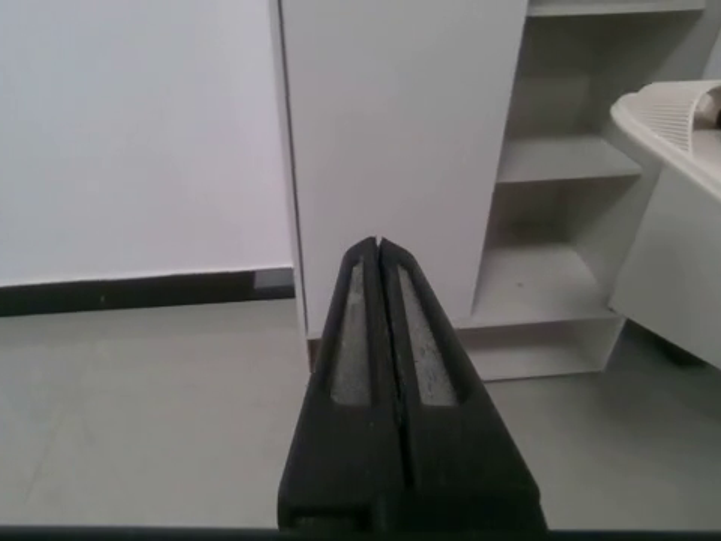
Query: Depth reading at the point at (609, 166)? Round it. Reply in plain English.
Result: The camera depth at the point at (609, 166) is 75cm.
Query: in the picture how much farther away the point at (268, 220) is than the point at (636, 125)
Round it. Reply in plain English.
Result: The point at (268, 220) is more remote from the camera than the point at (636, 125) by 53cm.
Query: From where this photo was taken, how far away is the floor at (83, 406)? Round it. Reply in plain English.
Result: From the lens, the floor at (83, 406) is about 83cm away.
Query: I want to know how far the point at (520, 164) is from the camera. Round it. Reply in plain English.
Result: As far as I can tell, the point at (520, 164) is 75cm from the camera.
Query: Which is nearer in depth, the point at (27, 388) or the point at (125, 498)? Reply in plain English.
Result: Measured from the camera, the closer of the point at (27, 388) and the point at (125, 498) is the point at (125, 498).
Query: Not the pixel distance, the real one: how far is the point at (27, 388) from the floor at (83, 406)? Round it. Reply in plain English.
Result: distance from the point at (27, 388) to the floor at (83, 406) is roughly 12cm
